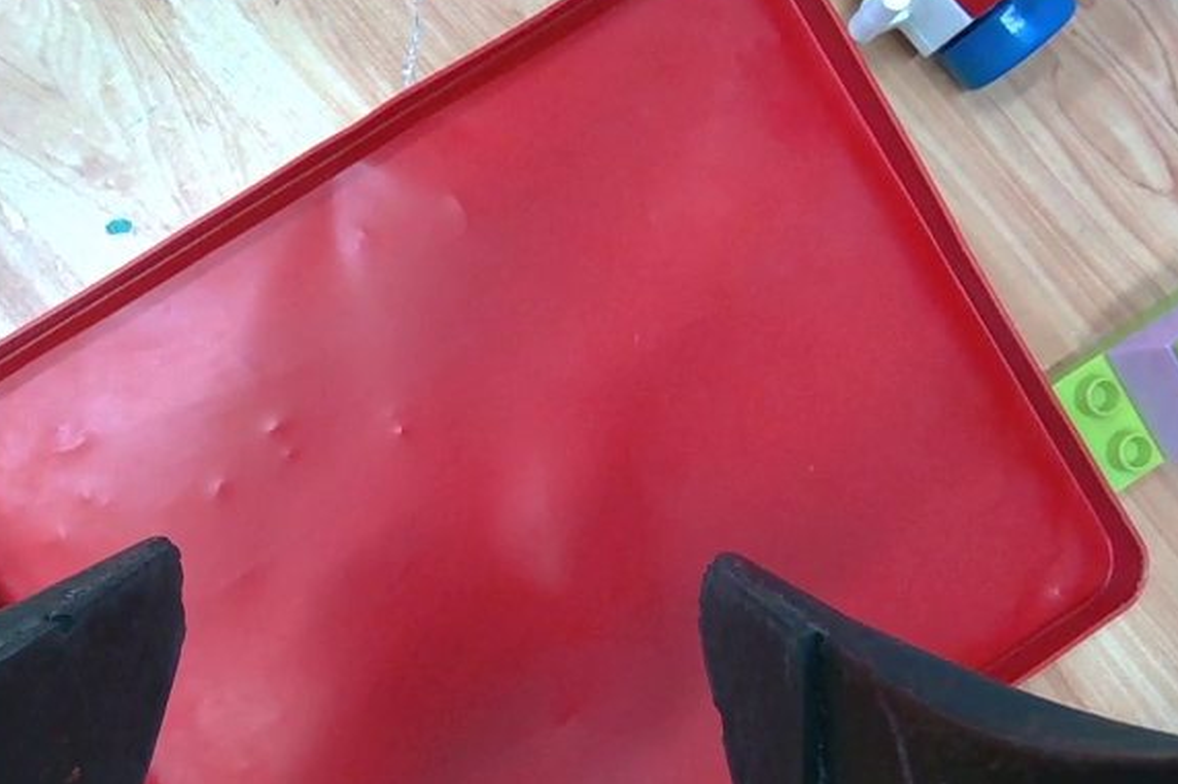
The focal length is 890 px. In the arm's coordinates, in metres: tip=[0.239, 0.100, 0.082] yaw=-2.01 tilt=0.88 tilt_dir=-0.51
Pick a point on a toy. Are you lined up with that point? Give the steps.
Toy: pixel (977, 15)
Where the gripper would land if it went straight down: (430, 531)
Error right in the image ≈ 0.120 m
Error up in the image ≈ 0.115 m
Image right, in the arm's axes = (cos(yaw), sin(yaw)) = (cos(-2.01), sin(-2.01)) = (-0.425, -0.905)
Image up, in the arm's axes = (-sin(yaw), cos(yaw)) = (0.905, -0.425)
Move = error right * image right + error up * image up = 0.120 * (-0.425, -0.905) + 0.115 * (0.905, -0.425) = (0.053, -0.157) m
New position = tip + move = (0.239, 0.100) + (0.053, -0.157) = (0.292, -0.057) m
Length of the move = sqrt(0.053^2 + (-0.157)^2) = 0.166 m
Lined up (within 0.02 m)? 0.166 >= 0.02, so no
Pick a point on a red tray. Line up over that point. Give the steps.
Red tray: pixel (583, 340)
Where the gripper would land if it went straight down: (430, 531)
Error right in the image ≈ 0.037 m
Error up in the image ≈ 0.047 m
Image right, in the arm's axes = (cos(yaw), sin(yaw)) = (cos(-2.01), sin(-2.01)) = (-0.425, -0.905)
Image up, in the arm's axes = (-sin(yaw), cos(yaw)) = (0.905, -0.425)
Move = error right * image right + error up * image up = 0.037 * (-0.425, -0.905) + 0.047 * (0.905, -0.425) = (0.027, -0.053) m
New position = tip + move = (0.239, 0.100) + (0.027, -0.053) = (0.266, 0.047) m
Length of the move = sqrt(0.027^2 + (-0.053)^2) = 0.059 m
Lined up before the move (within 0.02 m)? 0.059 >= 0.02, so no
